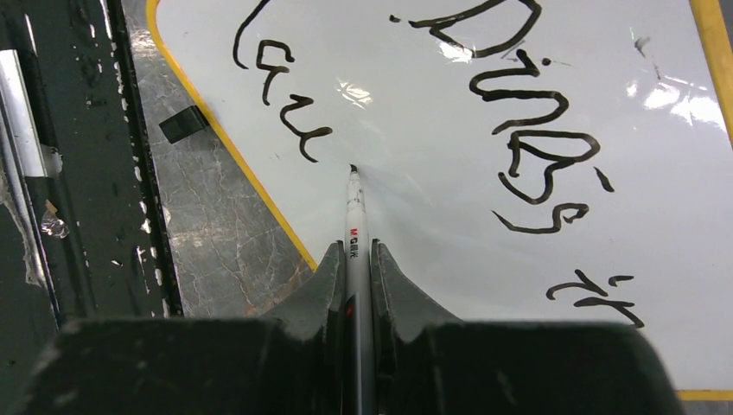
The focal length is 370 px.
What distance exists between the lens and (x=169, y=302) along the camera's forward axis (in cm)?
24.3

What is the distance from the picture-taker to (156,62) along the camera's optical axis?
0.725 ft

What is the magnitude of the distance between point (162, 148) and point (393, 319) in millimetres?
210

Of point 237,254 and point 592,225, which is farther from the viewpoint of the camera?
point 237,254

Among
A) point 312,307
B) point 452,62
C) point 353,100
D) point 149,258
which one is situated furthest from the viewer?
point 149,258

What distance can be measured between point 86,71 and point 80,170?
5.7 cm

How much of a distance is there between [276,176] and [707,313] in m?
0.213

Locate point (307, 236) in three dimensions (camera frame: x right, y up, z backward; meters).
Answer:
(-0.035, -0.017, -0.228)

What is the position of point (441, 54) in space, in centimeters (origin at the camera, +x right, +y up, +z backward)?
(3.0, 6.1, -14.8)

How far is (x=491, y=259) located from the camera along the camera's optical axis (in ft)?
0.606

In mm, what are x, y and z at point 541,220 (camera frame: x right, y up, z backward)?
(78, -5, -165)

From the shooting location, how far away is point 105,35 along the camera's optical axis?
213mm

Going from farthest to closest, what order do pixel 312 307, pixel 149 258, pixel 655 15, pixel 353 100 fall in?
pixel 149 258
pixel 353 100
pixel 655 15
pixel 312 307

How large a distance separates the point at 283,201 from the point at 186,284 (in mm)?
90

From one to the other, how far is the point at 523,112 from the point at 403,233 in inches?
3.31

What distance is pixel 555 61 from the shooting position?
134mm

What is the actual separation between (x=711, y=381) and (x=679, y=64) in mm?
146

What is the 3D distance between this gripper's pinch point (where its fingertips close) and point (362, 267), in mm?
21

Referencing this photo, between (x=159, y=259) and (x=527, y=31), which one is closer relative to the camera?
(x=527, y=31)

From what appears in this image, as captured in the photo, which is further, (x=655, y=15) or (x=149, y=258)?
(x=149, y=258)

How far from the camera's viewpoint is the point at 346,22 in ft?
0.514

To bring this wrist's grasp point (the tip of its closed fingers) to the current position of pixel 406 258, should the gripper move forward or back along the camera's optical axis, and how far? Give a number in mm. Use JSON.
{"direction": "forward", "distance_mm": 56}

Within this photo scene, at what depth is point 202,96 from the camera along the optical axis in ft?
0.679

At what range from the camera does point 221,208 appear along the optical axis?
0.796 feet

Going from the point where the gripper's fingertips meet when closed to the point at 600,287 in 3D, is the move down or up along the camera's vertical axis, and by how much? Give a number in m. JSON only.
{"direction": "down", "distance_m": 0.019}

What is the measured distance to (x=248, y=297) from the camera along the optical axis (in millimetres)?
255

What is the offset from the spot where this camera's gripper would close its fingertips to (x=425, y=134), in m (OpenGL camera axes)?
(0.029, 0.050, -0.017)
